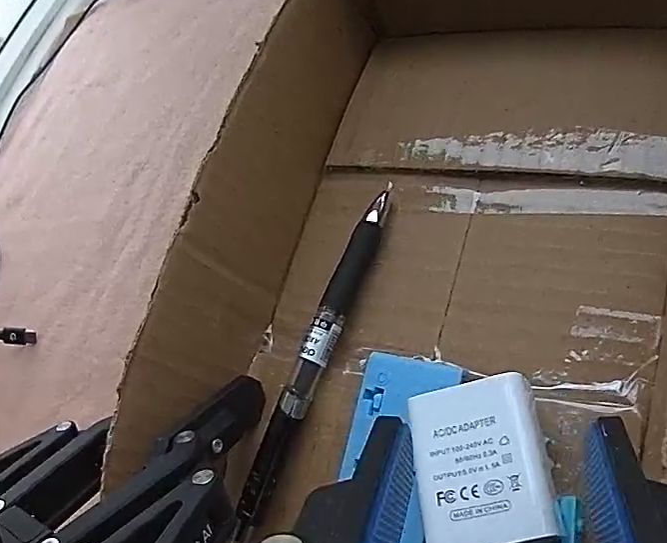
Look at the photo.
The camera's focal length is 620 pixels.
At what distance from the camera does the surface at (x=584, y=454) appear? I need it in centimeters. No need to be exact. 17
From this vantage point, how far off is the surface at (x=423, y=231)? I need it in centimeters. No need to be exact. 24
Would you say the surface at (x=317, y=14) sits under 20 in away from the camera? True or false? true
